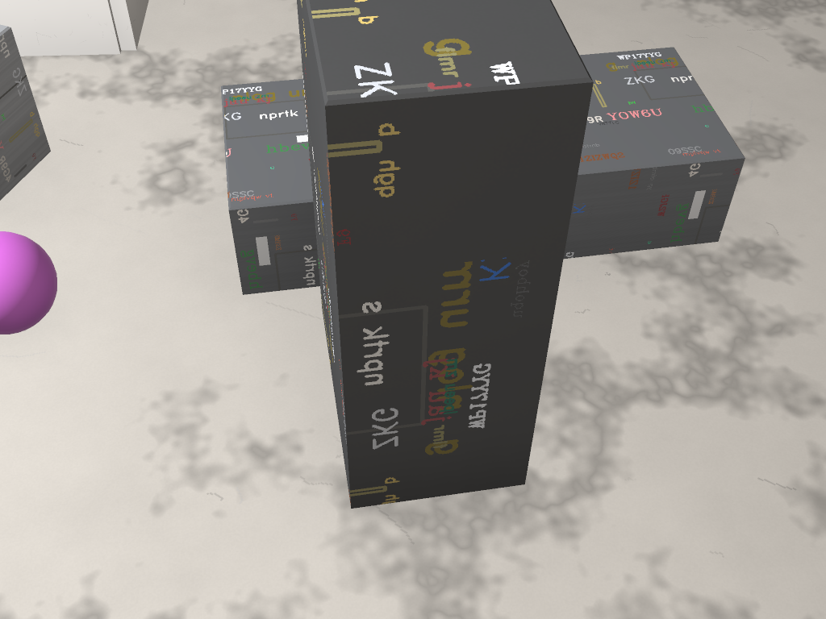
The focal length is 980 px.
Comparing how far pixel 78,8 and pixel 499,110 are from the camera, the farther is pixel 78,8.
The camera's distance to the box at 440,229 comes out to 25 cm.
Of pixel 454,355 and pixel 230,342, the camera is farther from pixel 230,342.
Measured point to point, pixel 336,271 and the box at 440,229 are 3 cm apart.
The straight-line distance between pixel 454,355 and pixel 230,342 is 13 cm.
The camera is separated from pixel 288,263 by 39 cm.
Pixel 391,258 lies at roughly 25 cm from the camera.
The depth of pixel 336,271 is 25 cm.
